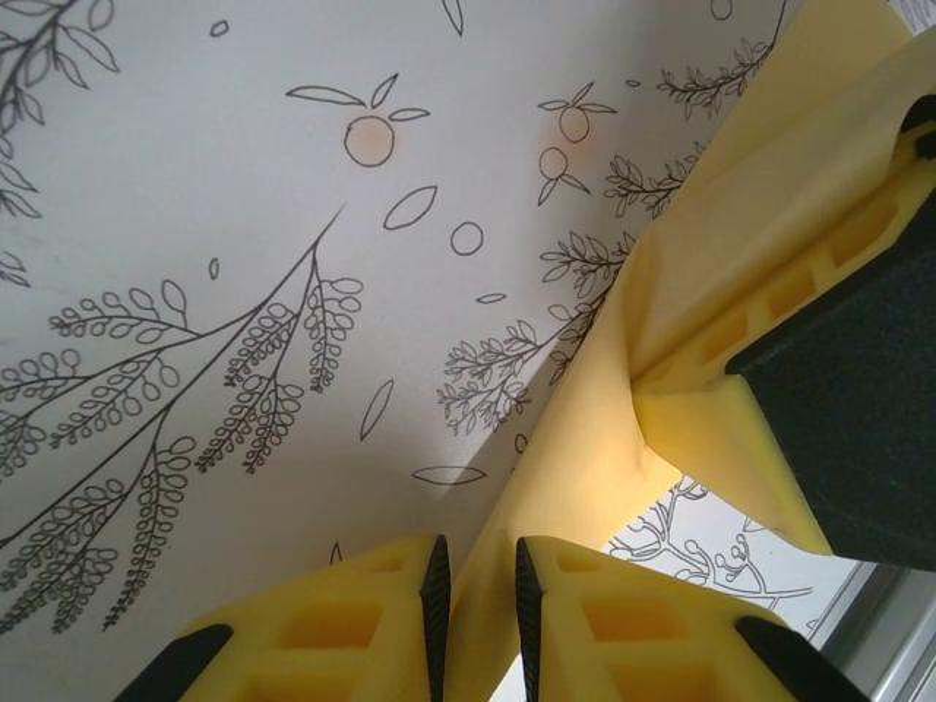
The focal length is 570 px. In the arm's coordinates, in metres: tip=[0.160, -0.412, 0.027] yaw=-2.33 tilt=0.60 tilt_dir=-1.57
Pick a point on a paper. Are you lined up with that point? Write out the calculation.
Paper: pixel (688, 278)
Going straight down, the gripper lands at: (470, 549)
Offset right in the picture ≈ 0.039 m
Offset up in the picture ≈ 0.046 m
Picture right, in the arm's axes = (cos(yaw), sin(yaw)) = (cos(-2.33), sin(-2.33)) = (-0.688, -0.725)
Picture up, in the arm's axes = (-sin(yaw), cos(yaw)) = (0.725, -0.688)
Move = offset right × picture right + offset up × picture up = 0.039 × (-0.688, -0.725) + 0.046 × (0.725, -0.688) = (0.007, -0.060) m
Goal = tip + move = (0.160, -0.412) + (0.007, -0.060) = (0.167, -0.472) m
Distance to move = √(0.007² + (-0.060)²) = 0.060 m
Lined up (within 0.02 m)? 0.060 ≥ 0.02, so no
